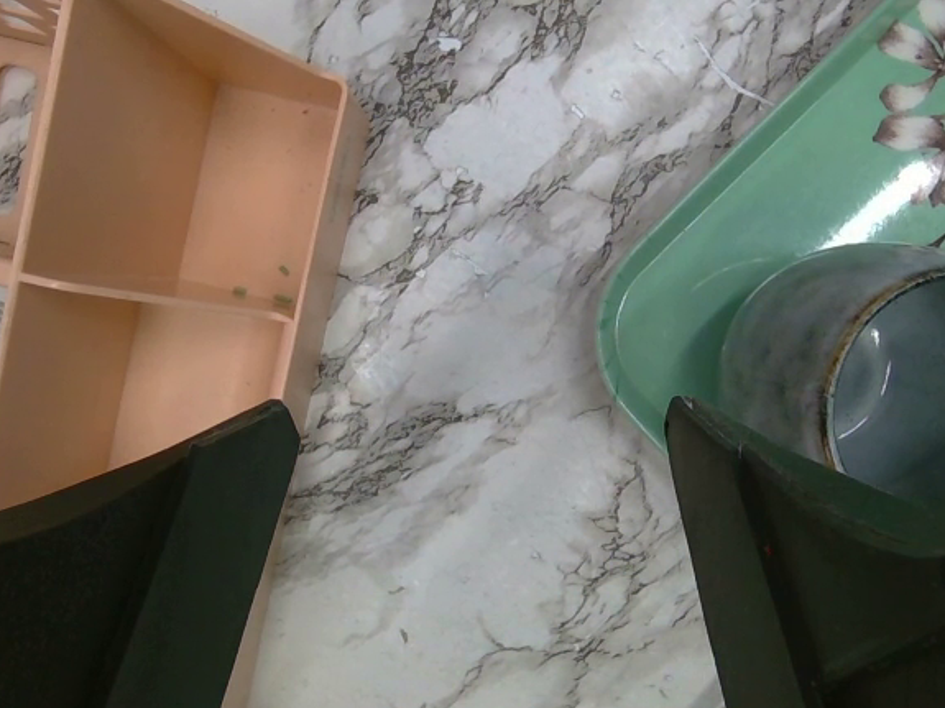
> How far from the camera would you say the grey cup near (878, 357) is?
~25 cm
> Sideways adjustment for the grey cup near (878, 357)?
15 cm to the right
